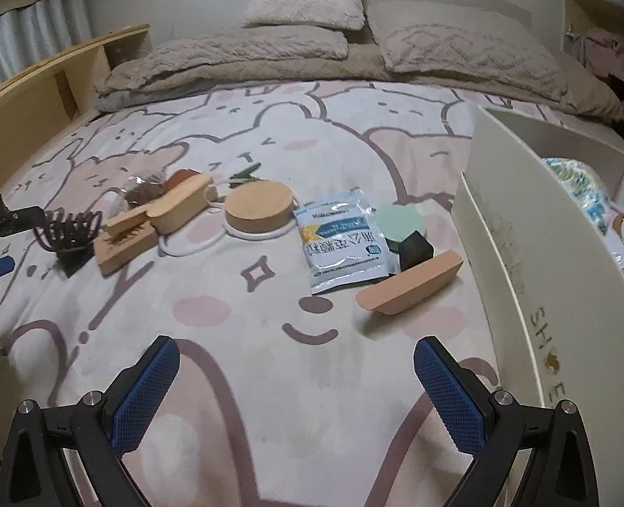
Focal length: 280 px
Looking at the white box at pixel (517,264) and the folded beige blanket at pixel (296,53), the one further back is the folded beige blanket.
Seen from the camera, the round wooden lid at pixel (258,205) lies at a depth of 25.2 cm.
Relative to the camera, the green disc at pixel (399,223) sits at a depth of 23.5 cm.
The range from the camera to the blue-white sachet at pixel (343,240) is 22.3 cm.
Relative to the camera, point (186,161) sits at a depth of 37.8 cm.
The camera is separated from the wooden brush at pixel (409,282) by 17.5 cm.
